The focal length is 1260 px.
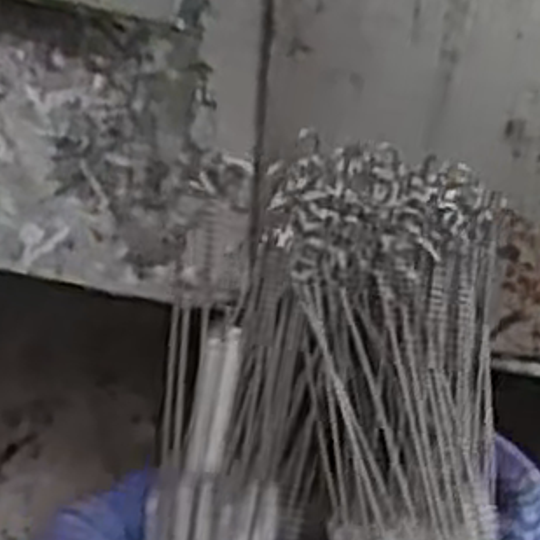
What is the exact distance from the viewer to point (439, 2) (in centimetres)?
39.8

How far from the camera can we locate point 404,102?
15.58 inches

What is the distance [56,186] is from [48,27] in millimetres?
47

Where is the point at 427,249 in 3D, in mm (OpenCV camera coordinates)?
(44, -6, 354)

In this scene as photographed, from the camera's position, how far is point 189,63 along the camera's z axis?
398 millimetres

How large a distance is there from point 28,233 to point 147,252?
0.035 m

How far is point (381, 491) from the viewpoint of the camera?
0.349 m

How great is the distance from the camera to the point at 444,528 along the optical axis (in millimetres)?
353

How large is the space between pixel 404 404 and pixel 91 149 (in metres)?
0.124

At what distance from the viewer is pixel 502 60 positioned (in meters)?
0.398

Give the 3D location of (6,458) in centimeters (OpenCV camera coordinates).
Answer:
(-9.4, 6.8, 45.9)

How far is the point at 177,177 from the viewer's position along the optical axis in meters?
0.394

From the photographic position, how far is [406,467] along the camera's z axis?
1.155 feet

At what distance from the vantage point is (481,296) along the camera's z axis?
0.365m

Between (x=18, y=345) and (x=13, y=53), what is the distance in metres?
0.126

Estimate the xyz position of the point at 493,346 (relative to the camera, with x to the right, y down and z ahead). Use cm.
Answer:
(6.9, 2.4, 38.8)
